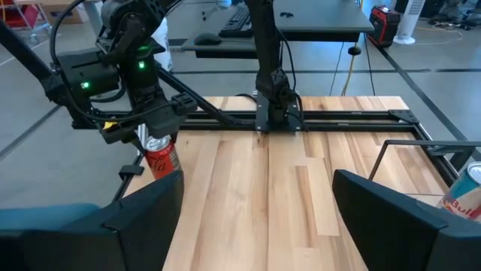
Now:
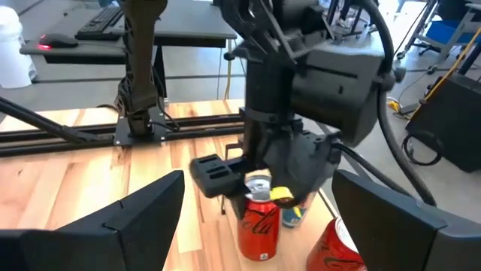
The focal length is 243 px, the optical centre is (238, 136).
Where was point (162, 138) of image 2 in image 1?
[297, 128]
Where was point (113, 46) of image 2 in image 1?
[249, 42]
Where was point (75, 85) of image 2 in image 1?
[199, 76]
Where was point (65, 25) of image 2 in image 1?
[211, 25]
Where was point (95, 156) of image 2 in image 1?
[239, 138]
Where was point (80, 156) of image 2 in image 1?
[228, 136]
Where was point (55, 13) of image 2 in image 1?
[188, 15]
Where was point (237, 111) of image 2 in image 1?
[370, 109]
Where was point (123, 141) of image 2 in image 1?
[263, 127]
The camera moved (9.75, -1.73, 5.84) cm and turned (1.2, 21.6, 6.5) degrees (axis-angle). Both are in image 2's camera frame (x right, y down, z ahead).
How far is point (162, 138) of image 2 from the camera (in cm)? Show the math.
In image 1: (297, 128)
Lens distortion: small
Corrected for the turn = (297, 128) rotated by (-1.2, -21.6, -6.5) degrees = (203, 132)
Disparity in x = 203 − 162 = 41 px
Pixels from centre = 203 − 238 = -35 px
Depth = (focal length × move right − pixels from centre × move ahead) / disparity = (243 × 9.75 − (-35) × 5.84) / 41 = (2369.25 − (-204.4)) / 41 = 2573.65 / 41 = 62.8 cm
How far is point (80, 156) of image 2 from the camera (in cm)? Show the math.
In image 1: (228, 136)
Lens distortion: small
Corrected for the turn = (228, 136) rotated by (-1.2, -21.6, -6.5) degrees = (131, 148)
Disparity in x = 131 − 80 = 51 px
Pixels from centre = 131 − 238 = -107 px
Depth = (focal length × move right − pixels from centre × move ahead) / disparity = (243 × 9.75 − (-107) × 5.84) / 51 = (2369.25 − (-624.88)) / 51 = 2994.13 / 51 = 58.7 cm
